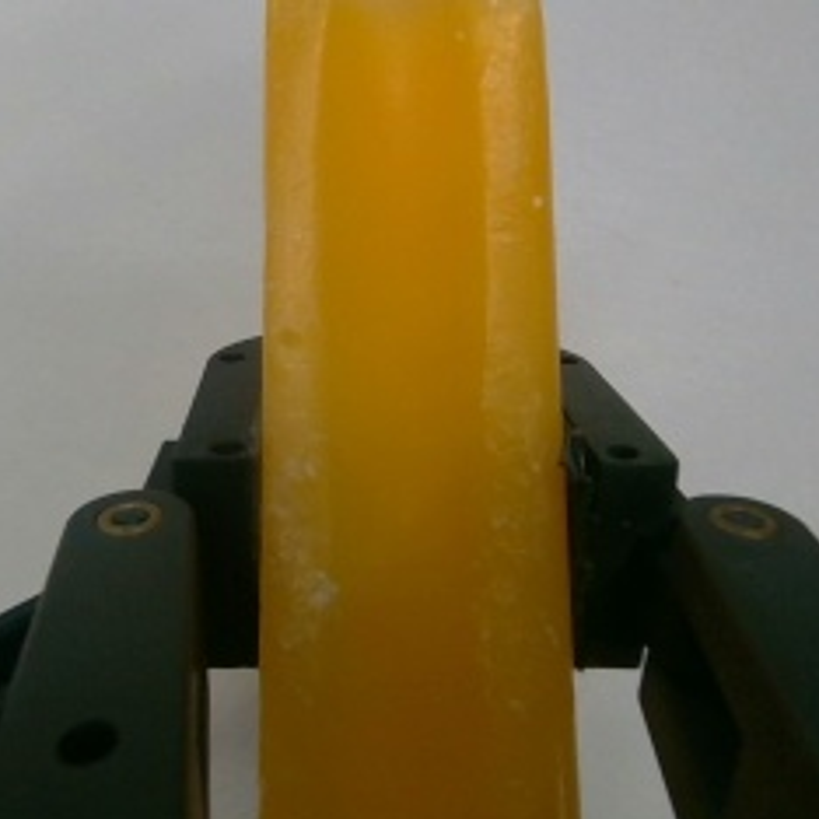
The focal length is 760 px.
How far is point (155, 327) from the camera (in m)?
0.17
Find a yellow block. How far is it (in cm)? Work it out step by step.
Pixel: (418, 694)
Edge pixels: (264, 419), (561, 419)
Apparent span = 561 - 264 = 297 px
Physical span: about 3.2 cm
Distance from the camera = focal length * physical span / apparent span = 760 * 3.2 / 297 = 8.2 cm
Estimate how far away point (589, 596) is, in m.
0.08
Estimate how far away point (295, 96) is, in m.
0.09
